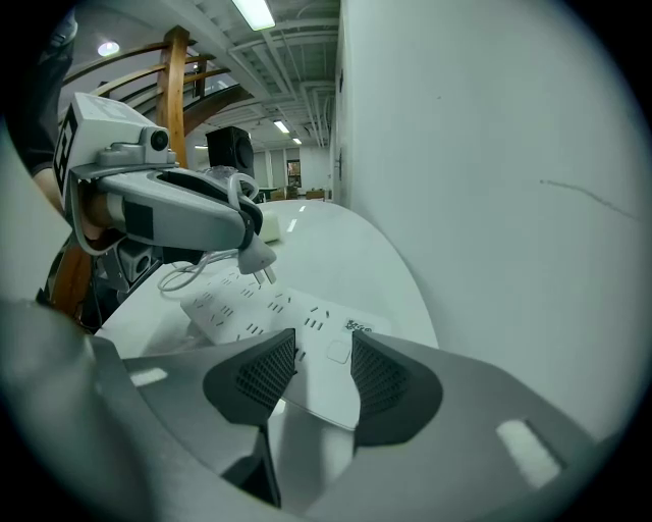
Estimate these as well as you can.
### Which one is less deep in the scene, the strip at [255, 305] or the plug at [255, 255]?
The plug

### Point [449, 238] or point [216, 169], farther from camera?
Point [216, 169]

### Looking at this photo, what's the depth of point [321, 318]?
Approximately 13.2cm

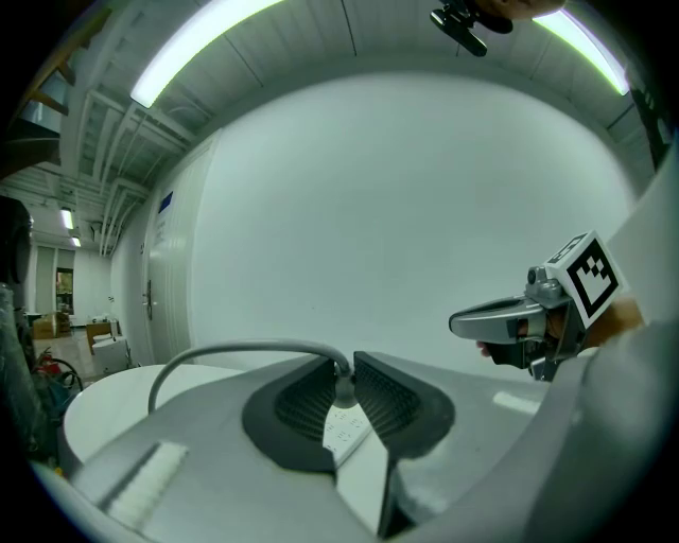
### Which one is less deep in the scene, point [379, 225] or point [203, 235]?
Point [379, 225]

### Looking at this photo, what's the depth of point [253, 190]?
Approximately 54.9cm

